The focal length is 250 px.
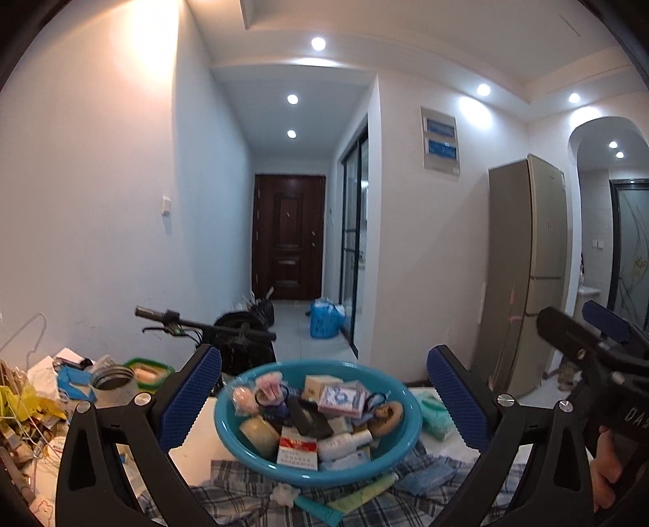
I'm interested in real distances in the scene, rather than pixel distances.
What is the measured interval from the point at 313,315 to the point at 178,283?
168.6 cm

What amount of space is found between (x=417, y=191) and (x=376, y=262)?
0.56 metres

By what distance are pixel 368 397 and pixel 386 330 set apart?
128.4cm

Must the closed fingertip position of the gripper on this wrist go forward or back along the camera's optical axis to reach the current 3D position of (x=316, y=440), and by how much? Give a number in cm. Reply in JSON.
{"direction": "forward", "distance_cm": 19.0}

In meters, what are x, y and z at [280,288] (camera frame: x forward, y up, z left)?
(4.156, -0.248, 0.734)

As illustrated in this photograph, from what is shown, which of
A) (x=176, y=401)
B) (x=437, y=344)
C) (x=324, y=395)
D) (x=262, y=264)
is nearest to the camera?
(x=176, y=401)

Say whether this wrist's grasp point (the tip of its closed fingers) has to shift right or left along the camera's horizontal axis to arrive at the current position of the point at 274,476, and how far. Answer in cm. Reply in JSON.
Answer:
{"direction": "left", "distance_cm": 5.7}

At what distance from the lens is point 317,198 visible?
4016 millimetres

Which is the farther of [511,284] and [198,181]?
[198,181]

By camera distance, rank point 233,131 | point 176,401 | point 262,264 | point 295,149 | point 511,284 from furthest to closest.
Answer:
point 262,264 → point 295,149 → point 233,131 → point 511,284 → point 176,401

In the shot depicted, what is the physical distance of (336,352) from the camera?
239.8cm

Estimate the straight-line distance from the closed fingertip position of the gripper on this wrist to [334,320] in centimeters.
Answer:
267.3

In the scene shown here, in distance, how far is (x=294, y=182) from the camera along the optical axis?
392.5 cm

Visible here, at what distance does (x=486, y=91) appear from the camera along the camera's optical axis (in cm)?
131.1

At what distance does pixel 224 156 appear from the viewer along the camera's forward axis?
2075 millimetres

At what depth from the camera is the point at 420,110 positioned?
1.43 meters

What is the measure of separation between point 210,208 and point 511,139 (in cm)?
276.0

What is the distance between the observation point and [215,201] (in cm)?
200.3

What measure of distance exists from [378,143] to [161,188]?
4.491 ft

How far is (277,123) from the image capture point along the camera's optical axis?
2506mm

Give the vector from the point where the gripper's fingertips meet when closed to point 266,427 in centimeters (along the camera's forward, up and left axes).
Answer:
(20.1, -20.6, 9.1)

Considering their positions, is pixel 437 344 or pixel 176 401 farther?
pixel 437 344

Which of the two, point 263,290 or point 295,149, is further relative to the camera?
point 263,290

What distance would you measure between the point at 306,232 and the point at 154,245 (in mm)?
3145

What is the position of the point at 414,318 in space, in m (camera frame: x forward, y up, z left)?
(1.633, -0.307, -0.627)

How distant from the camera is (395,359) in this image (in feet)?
5.45

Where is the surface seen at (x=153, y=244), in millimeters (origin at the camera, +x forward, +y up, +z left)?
(1036, 148, 854)
